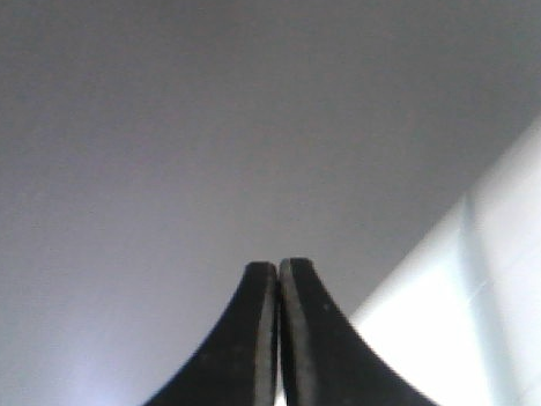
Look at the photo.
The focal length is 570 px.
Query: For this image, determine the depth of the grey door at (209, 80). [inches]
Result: 8.6 inches
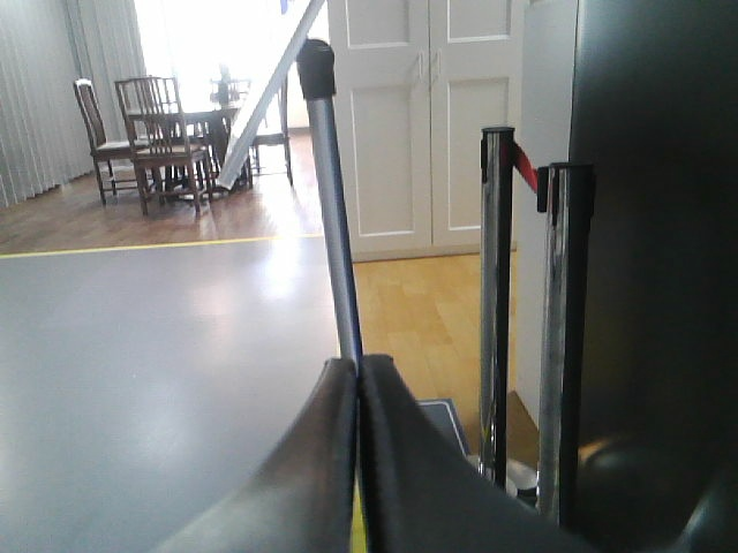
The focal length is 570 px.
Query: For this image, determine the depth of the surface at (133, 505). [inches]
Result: 55.9 inches
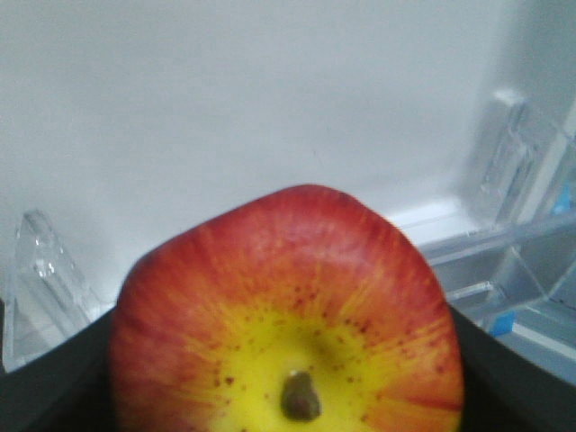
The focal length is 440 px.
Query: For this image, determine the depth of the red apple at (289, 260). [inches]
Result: 3.0 inches
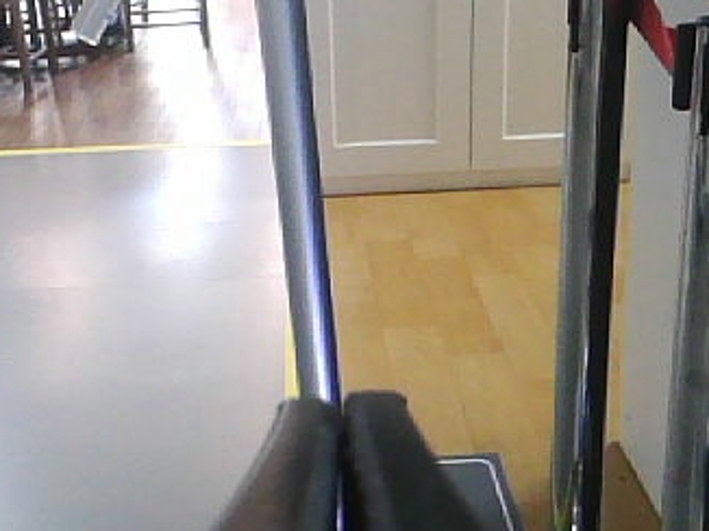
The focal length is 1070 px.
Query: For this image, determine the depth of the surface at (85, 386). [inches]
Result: 81.7 inches
